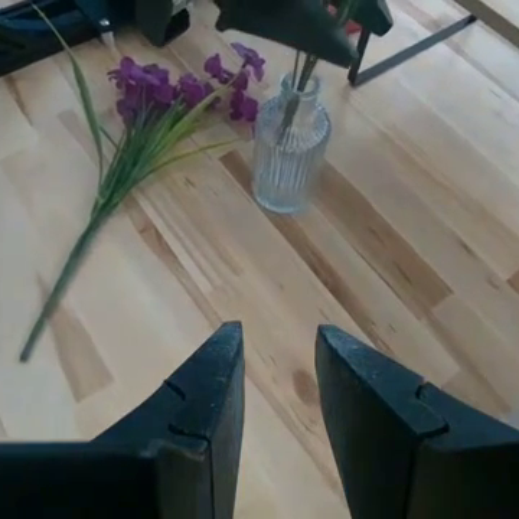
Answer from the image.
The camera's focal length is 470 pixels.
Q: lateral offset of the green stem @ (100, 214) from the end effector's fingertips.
left: 13.4 cm

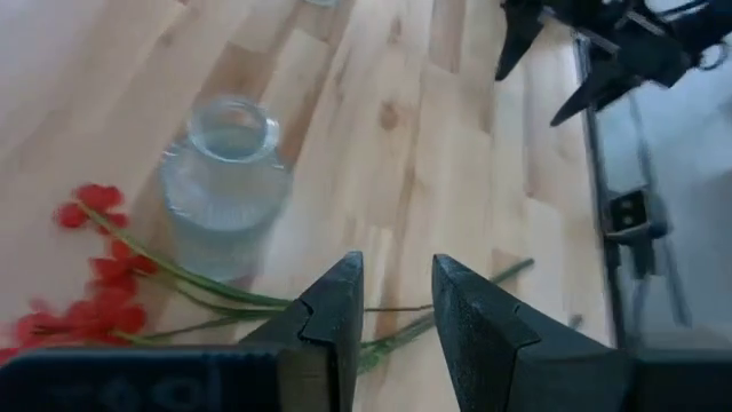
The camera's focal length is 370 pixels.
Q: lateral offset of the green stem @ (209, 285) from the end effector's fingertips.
left: 10.6 cm

